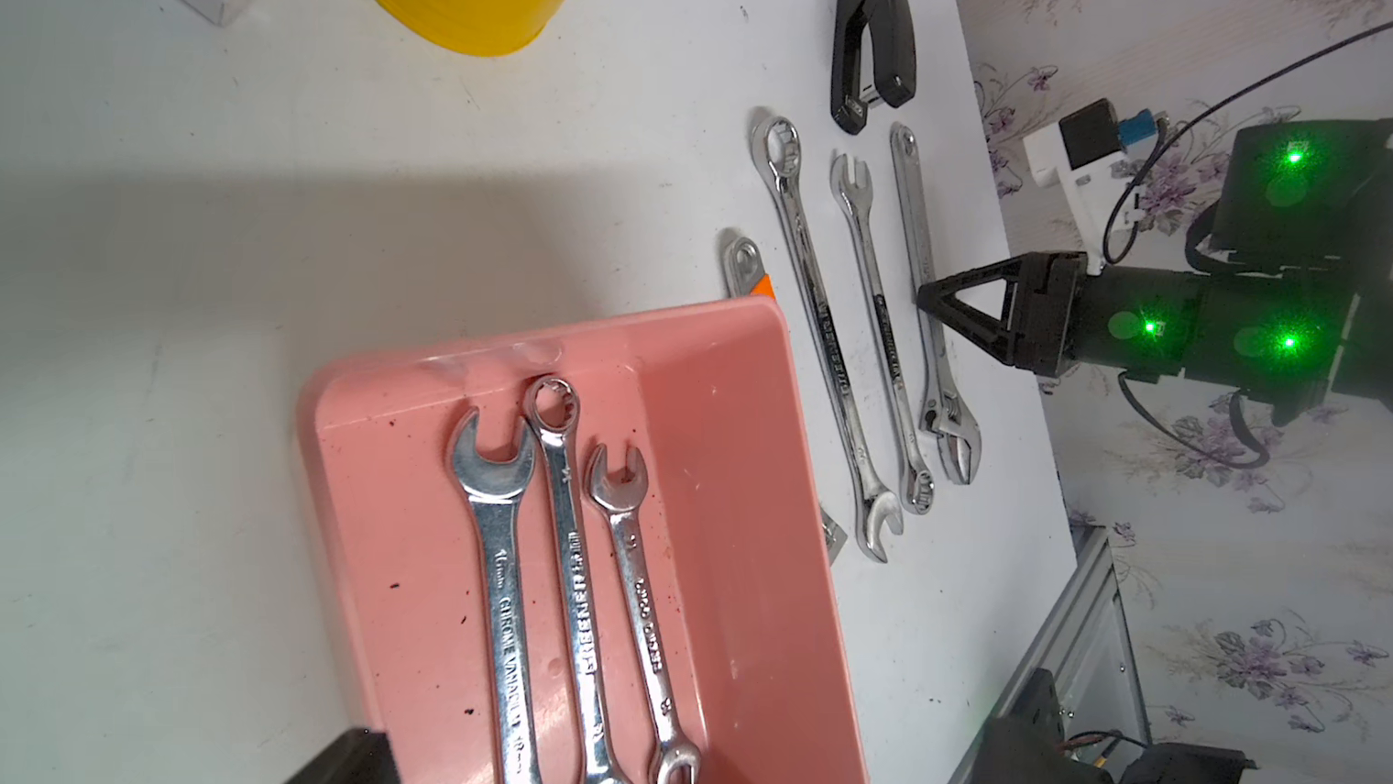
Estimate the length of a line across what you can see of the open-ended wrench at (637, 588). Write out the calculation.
Actual size ≈ 12.5 cm
Edge pixels: (618, 481), (673, 779)
Size in the image = sqrt((673 - 618)^2 + (779 - 481)^2) = 303 px
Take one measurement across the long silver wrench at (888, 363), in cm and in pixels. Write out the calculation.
Actual size ≈ 23.6 cm
Edge pixels: (846, 155), (919, 514)
Size in the image = sqrt((919 - 846)^2 + (514 - 155)^2) = 366 px
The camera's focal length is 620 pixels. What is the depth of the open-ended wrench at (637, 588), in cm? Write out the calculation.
Depth = focal length * actual size / size in the image = 620 * 12.5 / 303 = 25.6 cm
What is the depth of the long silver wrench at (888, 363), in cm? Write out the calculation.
Depth = focal length * actual size / size in the image = 620 * 23.6 / 366 = 40.0 cm
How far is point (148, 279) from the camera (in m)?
0.176
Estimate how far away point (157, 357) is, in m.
0.176
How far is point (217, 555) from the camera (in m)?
0.181
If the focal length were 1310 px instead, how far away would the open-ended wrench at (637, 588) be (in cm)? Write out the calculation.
Depth = focal length * actual size / size in the image = 1310 * 12.5 / 303 = 54.0 cm
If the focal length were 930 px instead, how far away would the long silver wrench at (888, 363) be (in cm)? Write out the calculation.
Depth = focal length * actual size / size in the image = 930 * 23.6 / 366 = 60.0 cm
